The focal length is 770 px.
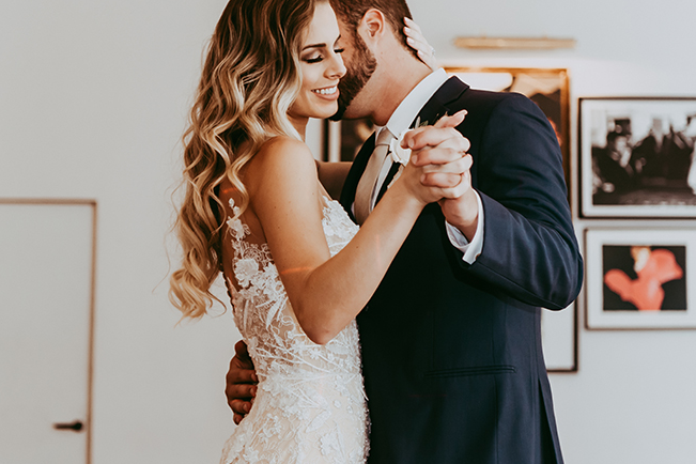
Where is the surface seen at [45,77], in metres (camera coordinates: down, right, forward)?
(-0.61, -1.19, 2.95)

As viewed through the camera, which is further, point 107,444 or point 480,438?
point 107,444

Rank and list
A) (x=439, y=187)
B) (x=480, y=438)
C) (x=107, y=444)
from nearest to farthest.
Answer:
(x=439, y=187)
(x=480, y=438)
(x=107, y=444)

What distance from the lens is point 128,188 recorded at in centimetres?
294

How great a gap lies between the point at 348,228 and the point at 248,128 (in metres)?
0.29

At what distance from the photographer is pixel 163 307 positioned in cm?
296

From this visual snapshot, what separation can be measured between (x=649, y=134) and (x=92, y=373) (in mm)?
2347

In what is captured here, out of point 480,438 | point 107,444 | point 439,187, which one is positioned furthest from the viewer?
point 107,444

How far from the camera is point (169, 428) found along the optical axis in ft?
9.64

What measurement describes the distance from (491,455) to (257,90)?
2.70 feet

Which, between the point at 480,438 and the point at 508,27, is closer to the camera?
the point at 480,438

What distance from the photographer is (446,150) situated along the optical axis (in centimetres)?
109

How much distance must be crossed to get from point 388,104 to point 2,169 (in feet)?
5.88

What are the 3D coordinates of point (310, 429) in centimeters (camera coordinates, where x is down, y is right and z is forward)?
(38, -7, 152)

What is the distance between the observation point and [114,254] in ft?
9.65

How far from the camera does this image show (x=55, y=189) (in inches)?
115

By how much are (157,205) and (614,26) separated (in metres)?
1.93

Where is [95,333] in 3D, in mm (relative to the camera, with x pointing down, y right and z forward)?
(389, -972, 2939)

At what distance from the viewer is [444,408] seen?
4.81 ft

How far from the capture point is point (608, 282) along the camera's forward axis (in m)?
3.03

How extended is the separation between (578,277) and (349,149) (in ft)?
5.50

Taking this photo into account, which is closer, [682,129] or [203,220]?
[203,220]

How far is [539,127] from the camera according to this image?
4.74ft
